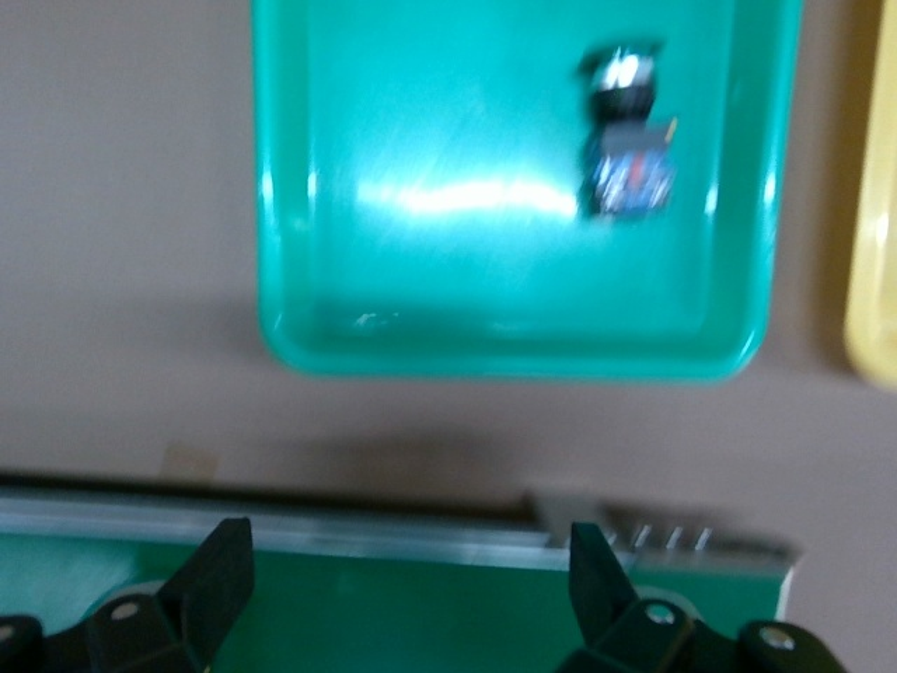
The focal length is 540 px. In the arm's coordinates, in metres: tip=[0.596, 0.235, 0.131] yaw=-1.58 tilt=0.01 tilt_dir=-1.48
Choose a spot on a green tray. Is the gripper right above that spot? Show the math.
Green tray: pixel (428, 246)
Spot straight below the gripper: (426, 419)
Gap right in the picture ~ 0.002 m
Gap up in the picture ~ 0.094 m
Picture right, in the arm's axes = (cos(yaw), sin(yaw)) = (cos(-1.58), sin(-1.58)) = (-0.009, -1.000)
Picture up, in the arm's axes = (-sin(yaw), cos(yaw)) = (1.000, -0.009)
Move = gap right * picture right + gap up * picture up = 0.002 * (-0.009, -1.000) + 0.094 * (1.000, -0.009) = (0.094, -0.003) m
Goal = tip + move = (0.596, 0.235) + (0.094, -0.003) = (0.690, 0.232) m
Length of the move = sqrt(0.094**2 + (-0.003)**2) = 0.094 m
Lined up (within 0.02 m)? 0.094 >= 0.02, so no
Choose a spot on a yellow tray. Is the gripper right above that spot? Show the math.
Yellow tray: pixel (873, 276)
Spot straight below the gripper: (426, 419)
Gap right in the picture ~ 0.222 m
Gap up in the picture ~ 0.076 m
Picture right, in the arm's axes = (cos(yaw), sin(yaw)) = (cos(-1.58), sin(-1.58)) = (-0.009, -1.000)
Picture up, in the arm's axes = (-sin(yaw), cos(yaw)) = (1.000, -0.009)
Move = gap right * picture right + gap up * picture up = 0.222 * (-0.009, -1.000) + 0.076 * (1.000, -0.009) = (0.074, -0.223) m
Goal = tip + move = (0.596, 0.235) + (0.074, -0.223) = (0.670, 0.012) m
Length of the move = sqrt(0.074**2 + (-0.223)**2) = 0.235 m
Lined up (within 0.02 m)? 0.235 >= 0.02, so no
